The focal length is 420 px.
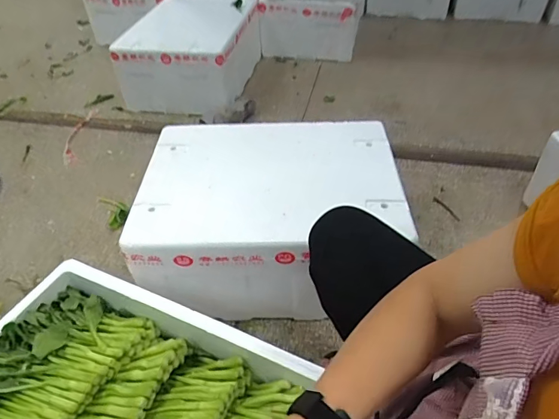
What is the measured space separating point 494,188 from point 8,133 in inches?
67.98

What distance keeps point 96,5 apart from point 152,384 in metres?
2.05

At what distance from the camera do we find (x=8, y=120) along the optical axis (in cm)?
169.7

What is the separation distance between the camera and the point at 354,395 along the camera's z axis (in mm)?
357

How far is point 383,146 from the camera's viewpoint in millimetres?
1011

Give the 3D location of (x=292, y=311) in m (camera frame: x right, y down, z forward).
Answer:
(0.029, 0.232, 0.964)

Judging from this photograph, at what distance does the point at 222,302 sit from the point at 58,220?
64.1 centimetres

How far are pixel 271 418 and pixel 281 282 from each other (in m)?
0.31

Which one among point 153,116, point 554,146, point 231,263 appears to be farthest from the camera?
point 153,116

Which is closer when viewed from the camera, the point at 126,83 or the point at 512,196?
the point at 512,196

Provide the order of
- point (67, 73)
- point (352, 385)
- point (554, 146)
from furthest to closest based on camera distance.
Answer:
point (67, 73), point (554, 146), point (352, 385)

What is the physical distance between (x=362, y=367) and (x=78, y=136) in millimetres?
1506

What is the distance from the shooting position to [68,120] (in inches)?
66.20

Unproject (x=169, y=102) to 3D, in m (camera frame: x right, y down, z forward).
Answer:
(-0.461, -0.451, 1.783)

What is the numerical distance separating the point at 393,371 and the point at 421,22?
2148 mm

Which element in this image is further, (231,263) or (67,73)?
(67,73)

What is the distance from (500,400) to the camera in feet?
0.86

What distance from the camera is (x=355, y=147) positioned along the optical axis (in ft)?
3.36

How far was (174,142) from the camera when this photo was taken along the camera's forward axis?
41.28 inches

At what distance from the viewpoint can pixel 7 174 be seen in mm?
1433

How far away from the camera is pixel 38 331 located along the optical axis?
734mm

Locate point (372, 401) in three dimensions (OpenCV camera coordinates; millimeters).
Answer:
(79, 163, 361)

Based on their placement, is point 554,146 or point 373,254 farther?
point 554,146
